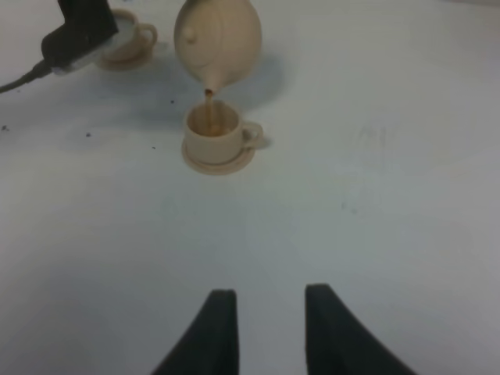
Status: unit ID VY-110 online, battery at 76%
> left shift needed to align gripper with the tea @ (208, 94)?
yes
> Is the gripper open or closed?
open
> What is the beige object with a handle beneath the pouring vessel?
a cup on a saucer
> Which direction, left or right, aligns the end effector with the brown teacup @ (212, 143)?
left
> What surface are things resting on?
a plain white surface
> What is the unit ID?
VY-110
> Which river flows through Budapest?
the Danube
